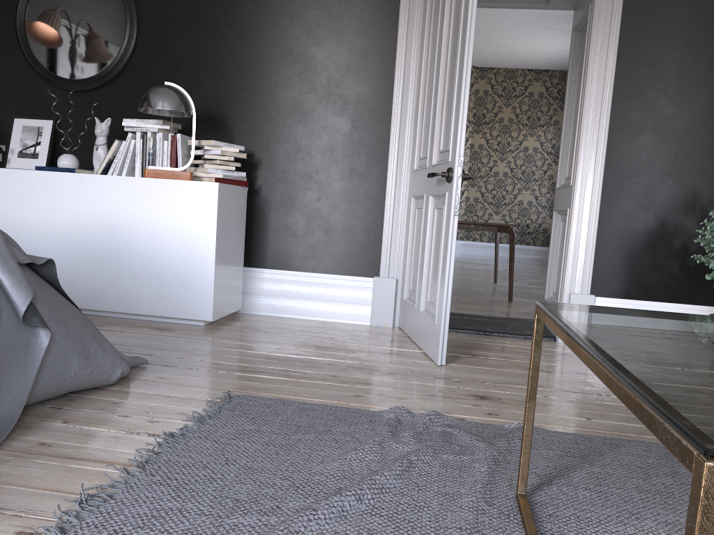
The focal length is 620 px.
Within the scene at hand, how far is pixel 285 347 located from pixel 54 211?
5.69 feet

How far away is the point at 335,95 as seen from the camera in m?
4.18

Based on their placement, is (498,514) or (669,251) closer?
(498,514)

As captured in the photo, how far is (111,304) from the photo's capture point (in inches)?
151

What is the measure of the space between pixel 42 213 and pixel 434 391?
2.71 meters

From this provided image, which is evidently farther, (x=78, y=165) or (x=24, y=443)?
(x=78, y=165)

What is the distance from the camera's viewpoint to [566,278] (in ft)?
13.4

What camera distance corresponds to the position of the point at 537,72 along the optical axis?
12537 millimetres

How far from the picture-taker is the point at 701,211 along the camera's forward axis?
393 cm

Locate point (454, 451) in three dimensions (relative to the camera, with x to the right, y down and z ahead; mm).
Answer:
(324, 566, 2043)

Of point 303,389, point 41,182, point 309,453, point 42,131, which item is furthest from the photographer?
point 42,131

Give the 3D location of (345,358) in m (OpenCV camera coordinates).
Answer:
(-0.06, 0.41, 3.25)

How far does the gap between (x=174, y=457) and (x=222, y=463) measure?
5.8 inches

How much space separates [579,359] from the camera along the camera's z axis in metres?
3.62

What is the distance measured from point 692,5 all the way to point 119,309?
13.2ft

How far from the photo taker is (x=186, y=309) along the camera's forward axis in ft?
12.4

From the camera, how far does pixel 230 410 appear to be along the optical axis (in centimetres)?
228

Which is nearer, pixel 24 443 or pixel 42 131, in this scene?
pixel 24 443

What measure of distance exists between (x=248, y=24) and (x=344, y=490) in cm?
352

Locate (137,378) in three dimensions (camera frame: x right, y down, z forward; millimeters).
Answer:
(-934, 419, 2623)

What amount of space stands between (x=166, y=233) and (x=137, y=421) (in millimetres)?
1840

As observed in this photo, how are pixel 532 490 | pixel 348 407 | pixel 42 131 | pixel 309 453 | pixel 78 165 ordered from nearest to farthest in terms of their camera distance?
pixel 532 490
pixel 309 453
pixel 348 407
pixel 78 165
pixel 42 131

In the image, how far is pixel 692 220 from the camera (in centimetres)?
394
